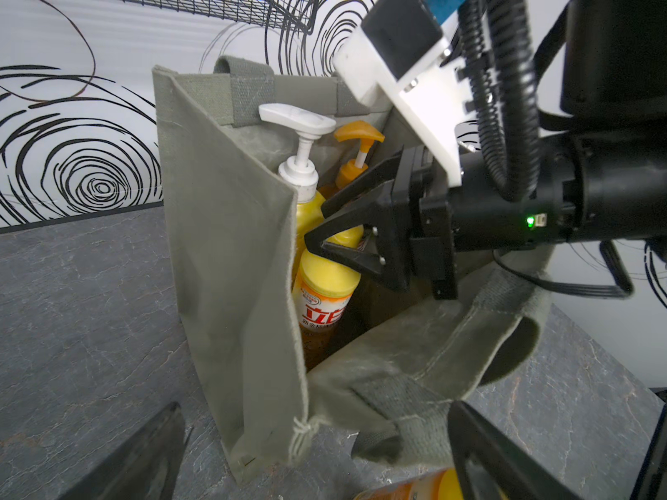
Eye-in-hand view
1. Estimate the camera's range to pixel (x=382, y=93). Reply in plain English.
Pixel (x=382, y=93) lies at roughly 5.6 in from the camera.
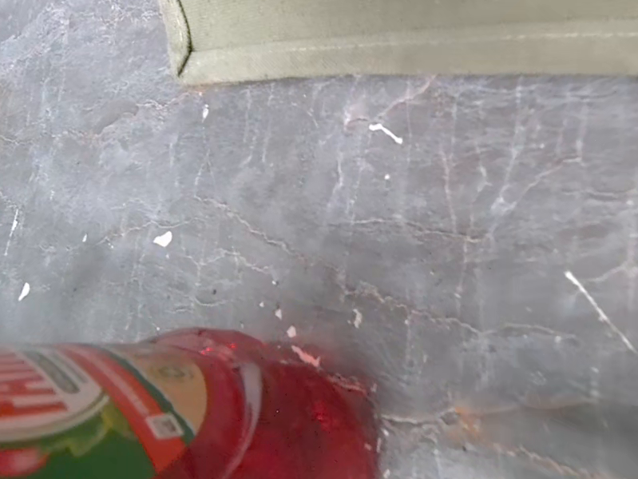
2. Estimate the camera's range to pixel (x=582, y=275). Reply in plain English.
Pixel (x=582, y=275) lies at roughly 4.9 in from the camera.
